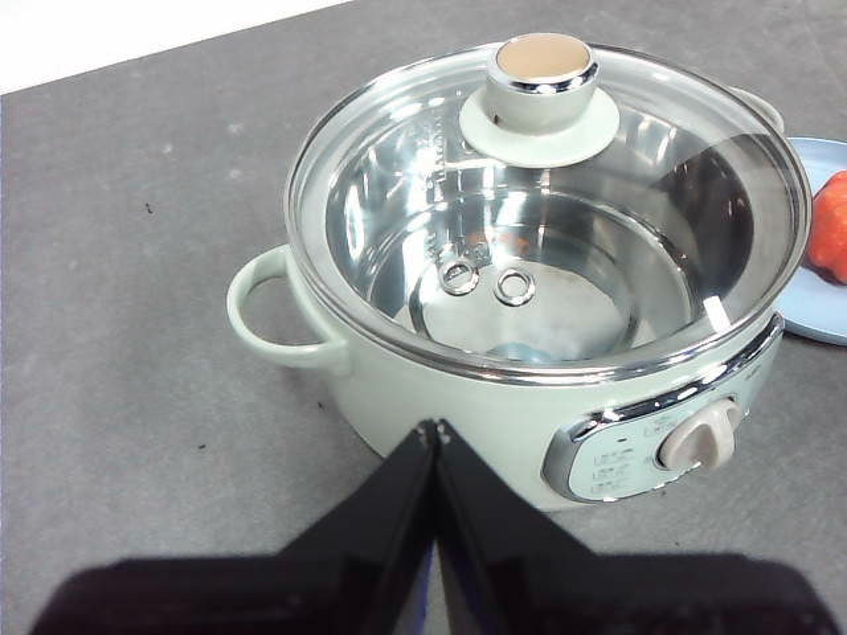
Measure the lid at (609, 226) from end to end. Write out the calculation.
Actual size ≈ 22.7 cm
Endpoints: (300, 157), (794, 268)
Size in the image = sqrt((794 - 300)^2 + (268 - 157)^2) = 506 px
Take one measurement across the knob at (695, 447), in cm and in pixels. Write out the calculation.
Actual size ≈ 3.8 cm
Endpoints: (668, 468), (740, 414)
Size in the image = sqrt((740 - 668)^2 + (468 - 414)^2) = 90 px
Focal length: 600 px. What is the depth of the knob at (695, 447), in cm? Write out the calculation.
Depth = focal length * actual size / size in the image = 600 * 3.8 / 90 = 25.3 cm
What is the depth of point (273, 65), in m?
0.645
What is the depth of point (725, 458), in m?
0.250
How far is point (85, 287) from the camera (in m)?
0.454
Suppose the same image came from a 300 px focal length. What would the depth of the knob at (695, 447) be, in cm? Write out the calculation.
Depth = focal length * actual size / size in the image = 300 * 3.8 / 90 = 12.7 cm
